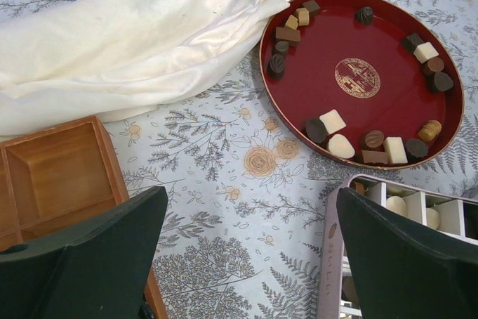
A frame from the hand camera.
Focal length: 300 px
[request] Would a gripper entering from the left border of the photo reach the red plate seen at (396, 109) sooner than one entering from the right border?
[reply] No
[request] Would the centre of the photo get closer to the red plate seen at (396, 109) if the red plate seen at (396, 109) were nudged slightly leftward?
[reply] Yes
